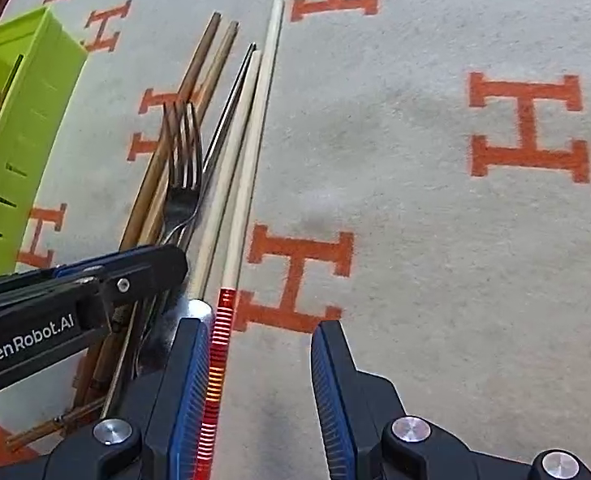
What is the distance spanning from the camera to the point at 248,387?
0.192 m

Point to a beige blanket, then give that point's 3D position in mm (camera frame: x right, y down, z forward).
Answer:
(519,225), at (80, -4, 164)

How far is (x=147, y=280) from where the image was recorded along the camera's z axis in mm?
187

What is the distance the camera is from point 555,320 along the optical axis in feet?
0.495

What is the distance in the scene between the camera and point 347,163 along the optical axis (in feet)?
0.656

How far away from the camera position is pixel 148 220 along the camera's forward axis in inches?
9.20

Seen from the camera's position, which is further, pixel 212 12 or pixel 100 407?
pixel 212 12

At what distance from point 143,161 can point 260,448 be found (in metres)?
0.156

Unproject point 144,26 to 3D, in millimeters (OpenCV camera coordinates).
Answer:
(-94, -136, 285)

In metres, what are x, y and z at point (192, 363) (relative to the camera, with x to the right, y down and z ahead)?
(-0.021, 0.026, 0.102)

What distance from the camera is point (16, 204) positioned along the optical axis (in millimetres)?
274

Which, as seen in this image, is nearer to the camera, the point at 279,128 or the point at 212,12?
the point at 279,128

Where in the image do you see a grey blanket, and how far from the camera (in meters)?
(519, 48), 0.179 meters

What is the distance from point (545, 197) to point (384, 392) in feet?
0.356

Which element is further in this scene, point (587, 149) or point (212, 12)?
point (212, 12)

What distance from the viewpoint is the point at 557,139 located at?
16.5 centimetres

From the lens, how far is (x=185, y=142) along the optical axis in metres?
0.238

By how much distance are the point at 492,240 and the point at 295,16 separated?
0.486ft
